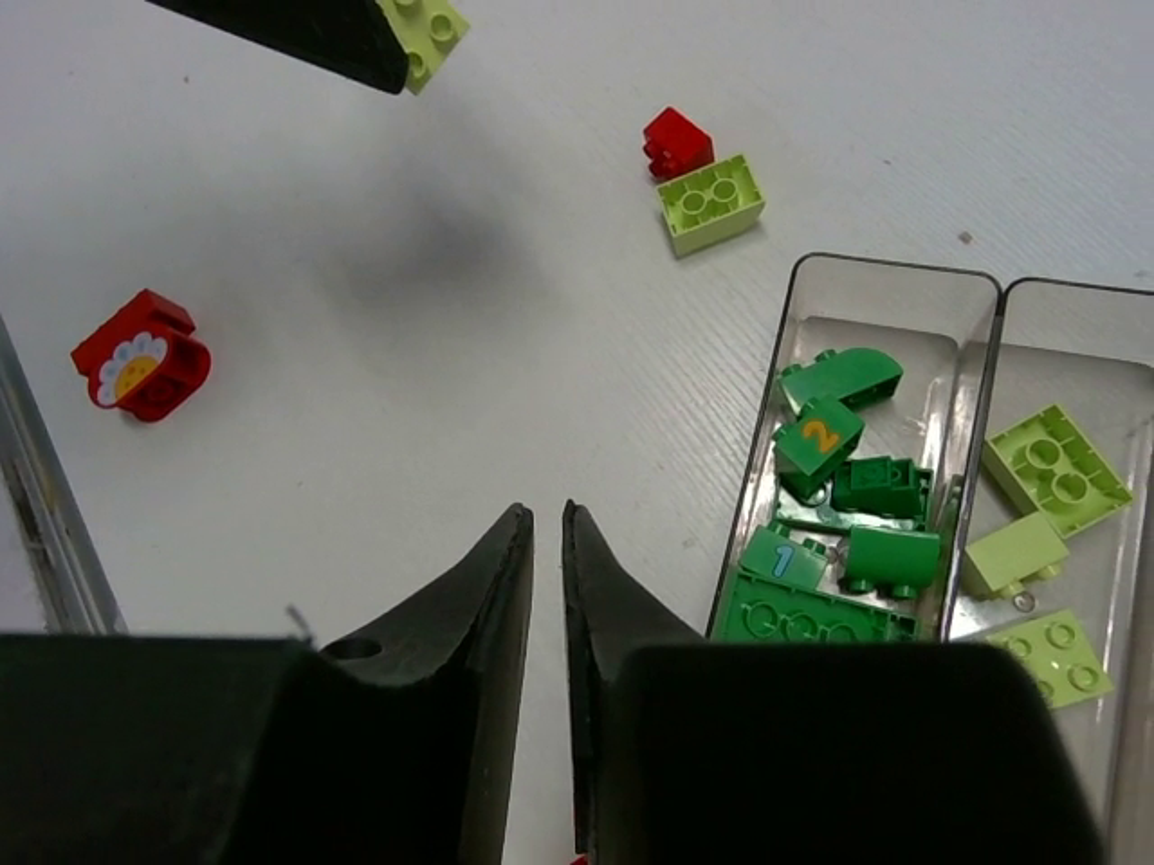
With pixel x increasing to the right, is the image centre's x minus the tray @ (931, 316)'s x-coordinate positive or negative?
Negative.
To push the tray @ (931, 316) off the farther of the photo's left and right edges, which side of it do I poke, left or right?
Right.
